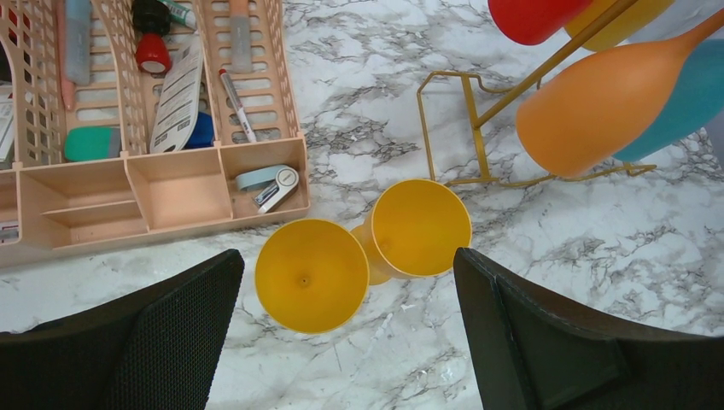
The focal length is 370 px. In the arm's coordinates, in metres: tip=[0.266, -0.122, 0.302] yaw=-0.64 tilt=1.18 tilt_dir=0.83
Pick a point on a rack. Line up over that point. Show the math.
Rack: at (139, 198)
Going straight down, the gripper lands at: (302, 293)
Error right in the picture ≈ -0.156 m
Error up in the picture ≈ 0.087 m
Picture right, in the arm's axes = (cos(yaw), sin(yaw)) = (cos(-0.64), sin(-0.64)) = (0.802, -0.597)
Picture up, in the arm's axes = (-sin(yaw), cos(yaw)) = (0.597, 0.802)
Move = error right × picture right + error up × picture up = -0.156 × (0.802, -0.597) + 0.087 × (0.597, 0.802) = (-0.073, 0.163) m
New position = tip + move = (0.266, -0.122) + (-0.073, 0.163) = (0.193, 0.041) m
Length of the move = √((-0.073)² + 0.163²) = 0.179 m
Lined up already (within 0.02 m)? 0.179 ≥ 0.02, so no
